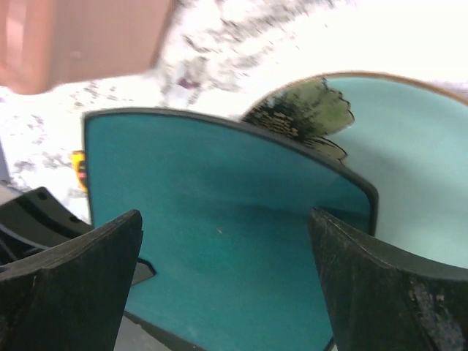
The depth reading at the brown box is 17 cm.
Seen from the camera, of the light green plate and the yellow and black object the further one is the yellow and black object.
